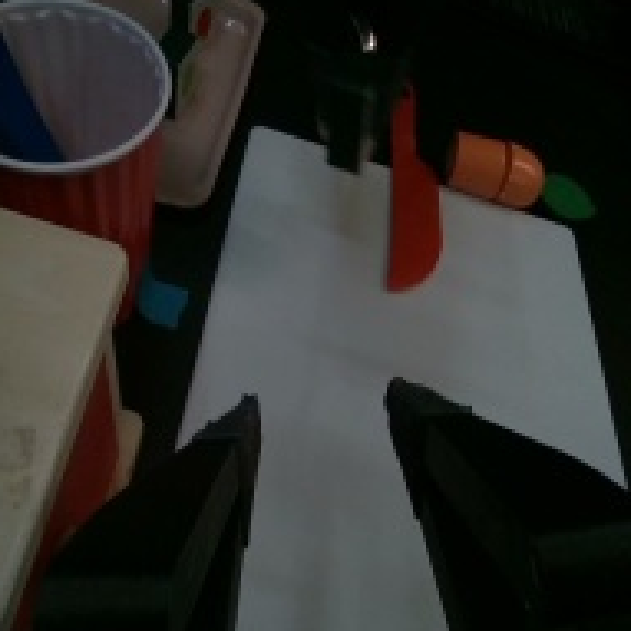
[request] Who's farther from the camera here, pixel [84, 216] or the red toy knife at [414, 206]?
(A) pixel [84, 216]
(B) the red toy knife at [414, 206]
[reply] (B)
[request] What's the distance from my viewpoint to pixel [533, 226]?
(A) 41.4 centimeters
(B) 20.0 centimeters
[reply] (A)
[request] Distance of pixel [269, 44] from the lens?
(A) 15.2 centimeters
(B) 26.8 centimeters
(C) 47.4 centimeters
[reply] (C)
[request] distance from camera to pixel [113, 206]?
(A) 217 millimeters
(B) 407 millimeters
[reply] (A)
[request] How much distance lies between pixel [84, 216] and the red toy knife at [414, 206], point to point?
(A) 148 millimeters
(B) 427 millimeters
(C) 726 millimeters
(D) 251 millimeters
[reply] (D)
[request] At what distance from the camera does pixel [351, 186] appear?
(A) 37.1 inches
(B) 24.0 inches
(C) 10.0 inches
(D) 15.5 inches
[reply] (D)
